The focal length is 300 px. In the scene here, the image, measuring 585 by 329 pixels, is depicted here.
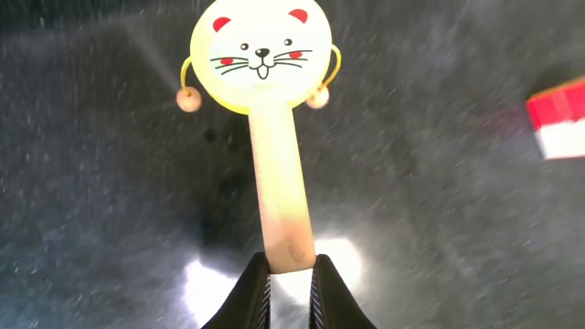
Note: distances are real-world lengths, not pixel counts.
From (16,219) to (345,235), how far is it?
8.14 inches

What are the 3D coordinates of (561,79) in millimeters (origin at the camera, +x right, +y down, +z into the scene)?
(235, -76, 258)

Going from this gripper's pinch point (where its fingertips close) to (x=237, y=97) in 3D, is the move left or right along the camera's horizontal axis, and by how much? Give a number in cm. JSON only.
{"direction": "left", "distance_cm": 1.8}

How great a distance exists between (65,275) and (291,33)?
7.61 inches

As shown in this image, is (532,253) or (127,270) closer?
(127,270)

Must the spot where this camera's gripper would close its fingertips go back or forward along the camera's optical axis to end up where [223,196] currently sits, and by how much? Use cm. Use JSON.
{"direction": "forward", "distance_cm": 10.1}

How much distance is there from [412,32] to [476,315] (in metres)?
0.22

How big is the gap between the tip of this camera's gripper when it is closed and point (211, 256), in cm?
11.3

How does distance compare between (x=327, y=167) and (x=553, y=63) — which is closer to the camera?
(x=327, y=167)

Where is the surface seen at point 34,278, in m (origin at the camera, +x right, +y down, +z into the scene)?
(-0.153, 0.066, 0.177)

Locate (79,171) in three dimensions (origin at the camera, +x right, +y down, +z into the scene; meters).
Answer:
(-0.133, 0.002, 0.187)

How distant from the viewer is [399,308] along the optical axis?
214mm

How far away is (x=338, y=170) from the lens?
21.6 cm

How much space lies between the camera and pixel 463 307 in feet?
0.73

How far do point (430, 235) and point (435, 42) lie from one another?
0.15m

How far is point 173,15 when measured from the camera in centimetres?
20.4

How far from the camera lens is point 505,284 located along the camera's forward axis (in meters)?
0.23

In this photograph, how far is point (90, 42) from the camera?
194mm

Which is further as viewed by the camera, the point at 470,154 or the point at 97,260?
the point at 470,154

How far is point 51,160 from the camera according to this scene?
0.605ft

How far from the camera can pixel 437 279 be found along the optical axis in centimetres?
22.0

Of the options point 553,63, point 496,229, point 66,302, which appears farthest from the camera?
point 553,63

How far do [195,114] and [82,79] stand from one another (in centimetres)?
7.3

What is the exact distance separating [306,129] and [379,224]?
0.285 feet

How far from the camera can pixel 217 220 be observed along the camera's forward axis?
198 mm

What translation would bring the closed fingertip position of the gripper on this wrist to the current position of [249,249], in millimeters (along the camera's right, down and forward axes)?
(-28, 24, 100)

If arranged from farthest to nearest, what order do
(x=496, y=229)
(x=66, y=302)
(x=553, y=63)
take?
(x=553, y=63) > (x=496, y=229) > (x=66, y=302)
